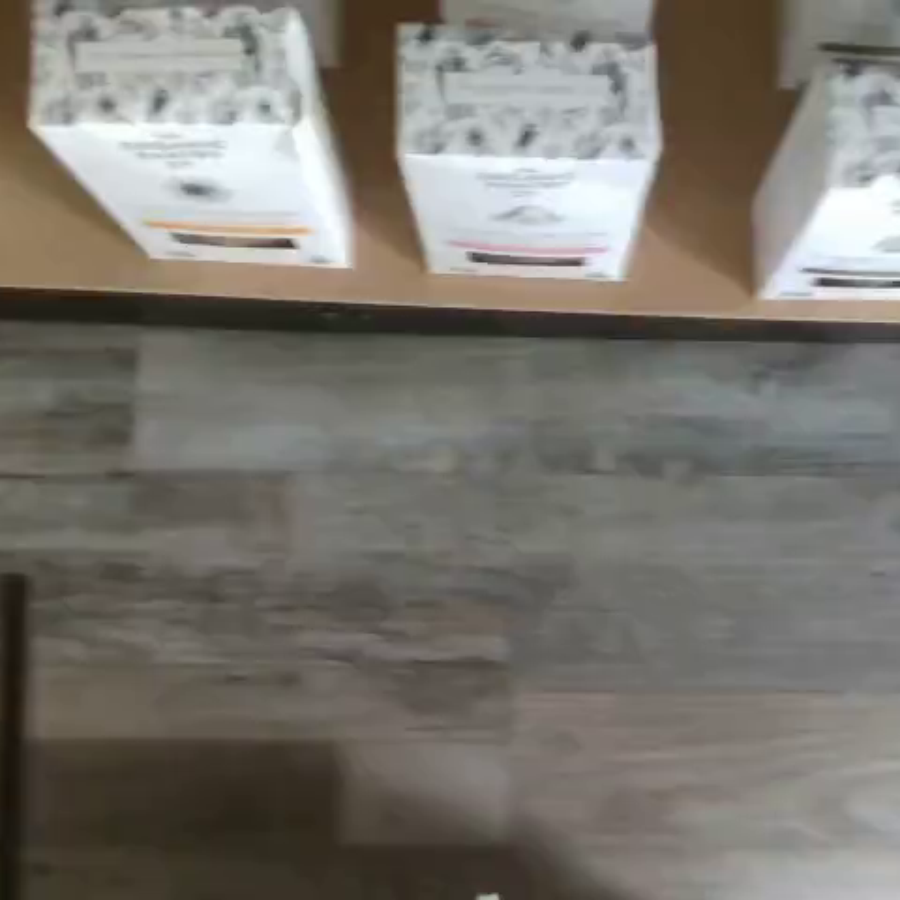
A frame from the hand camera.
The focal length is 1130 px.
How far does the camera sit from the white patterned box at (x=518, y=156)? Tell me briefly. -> Roughly 53.1 centimetres.
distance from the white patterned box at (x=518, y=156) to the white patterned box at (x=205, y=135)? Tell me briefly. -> Just about 14.7 centimetres.
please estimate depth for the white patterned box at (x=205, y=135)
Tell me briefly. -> About 53.2 centimetres.
